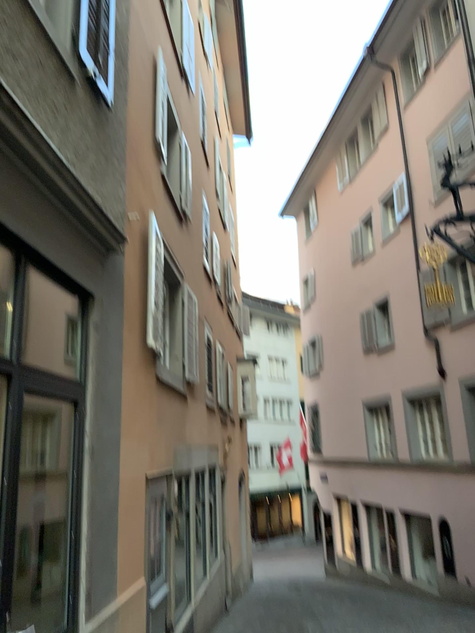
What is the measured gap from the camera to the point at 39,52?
3172 mm

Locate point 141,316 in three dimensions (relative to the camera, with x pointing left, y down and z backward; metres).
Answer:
(0.91, 0.02, -4.94)

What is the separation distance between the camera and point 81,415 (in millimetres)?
3646

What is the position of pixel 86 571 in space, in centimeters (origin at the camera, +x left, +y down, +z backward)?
(101, 171, -353)

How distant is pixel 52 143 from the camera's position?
3195 mm

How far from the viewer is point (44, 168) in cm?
301

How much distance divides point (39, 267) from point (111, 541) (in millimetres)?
2187

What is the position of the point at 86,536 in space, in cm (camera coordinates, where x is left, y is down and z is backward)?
(102, 149, -356)

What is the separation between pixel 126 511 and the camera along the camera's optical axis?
4.32 m

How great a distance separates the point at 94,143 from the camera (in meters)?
4.09

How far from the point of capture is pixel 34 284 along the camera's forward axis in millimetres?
3061

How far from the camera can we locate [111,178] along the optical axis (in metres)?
4.45

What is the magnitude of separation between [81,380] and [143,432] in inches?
54.5

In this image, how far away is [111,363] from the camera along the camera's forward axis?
4.15 m
